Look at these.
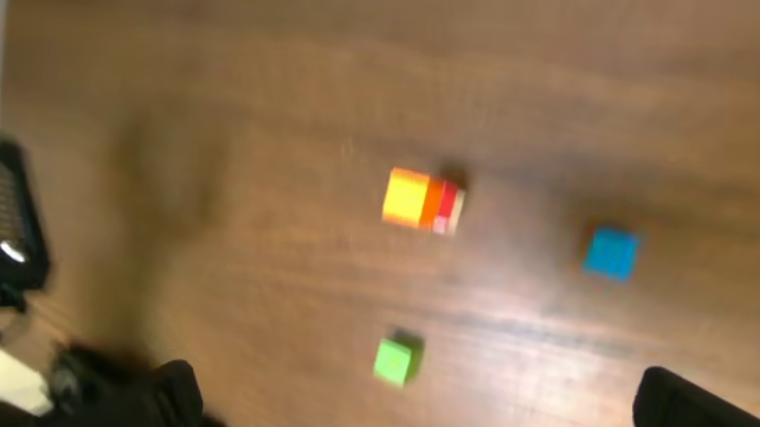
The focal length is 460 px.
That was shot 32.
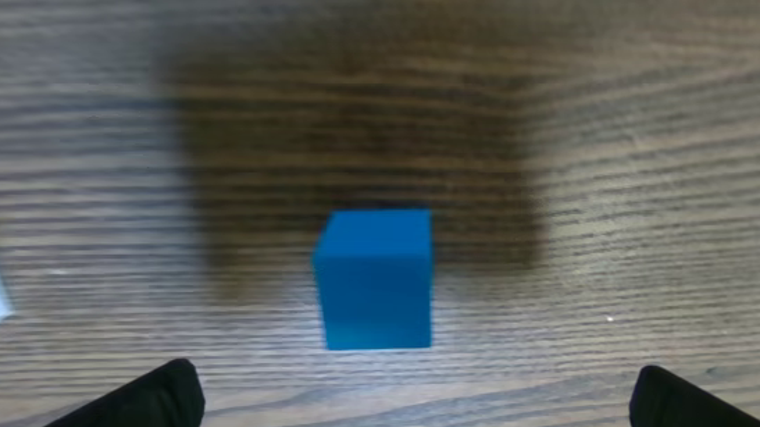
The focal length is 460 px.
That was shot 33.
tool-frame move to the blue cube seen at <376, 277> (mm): left: 9; up: 22; forward: 11
